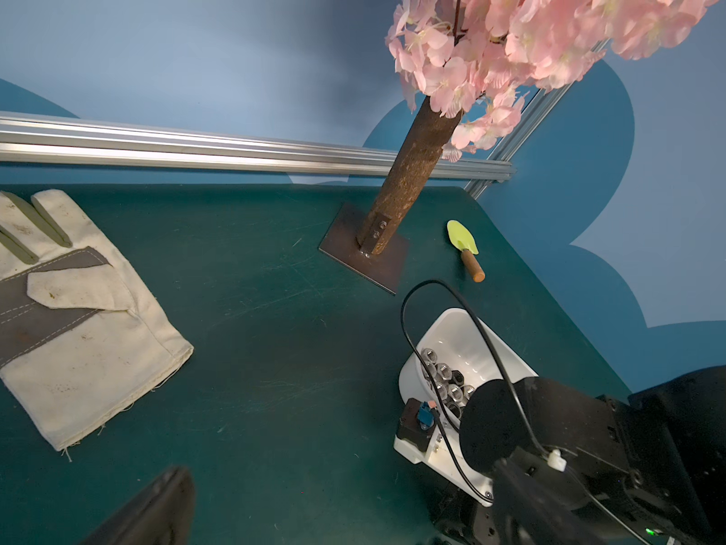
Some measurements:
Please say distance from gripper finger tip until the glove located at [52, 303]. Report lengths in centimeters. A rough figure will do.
33 cm
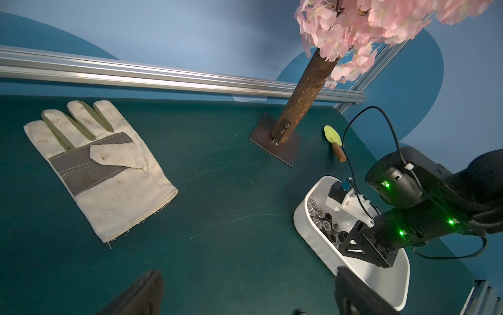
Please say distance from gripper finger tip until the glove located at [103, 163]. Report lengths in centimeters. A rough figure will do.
32 cm
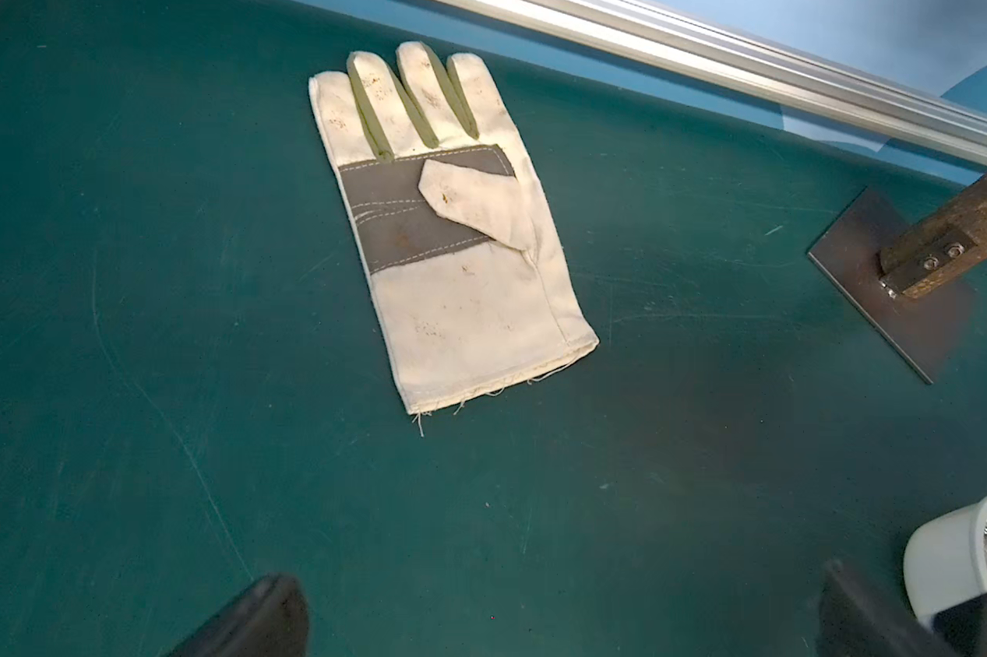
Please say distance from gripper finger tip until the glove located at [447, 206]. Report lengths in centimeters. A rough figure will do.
27 cm
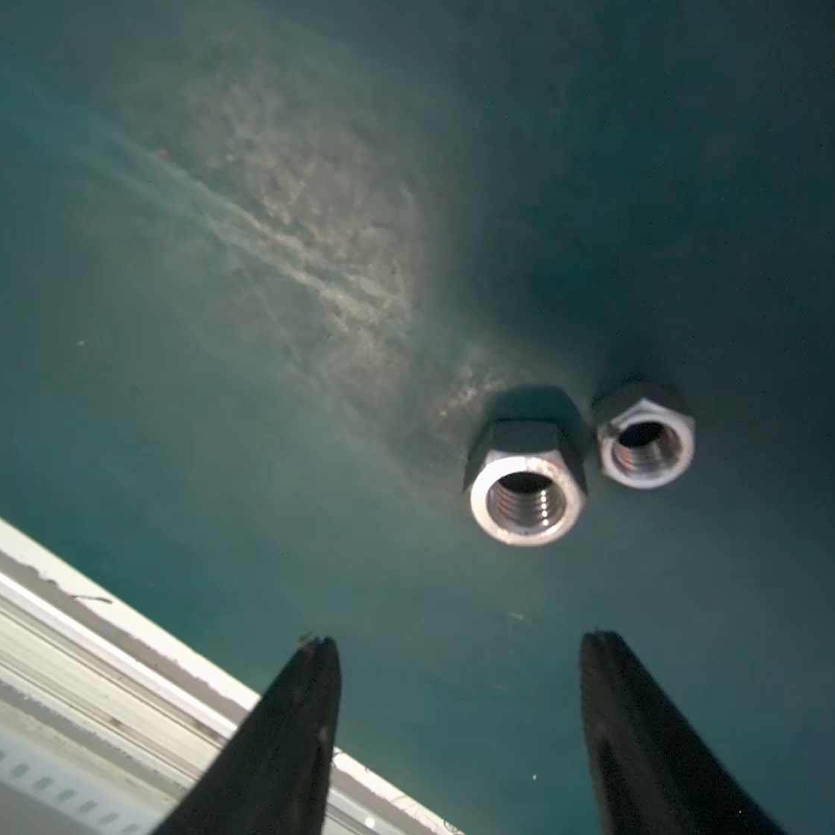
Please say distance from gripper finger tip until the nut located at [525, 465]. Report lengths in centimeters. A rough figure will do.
4 cm
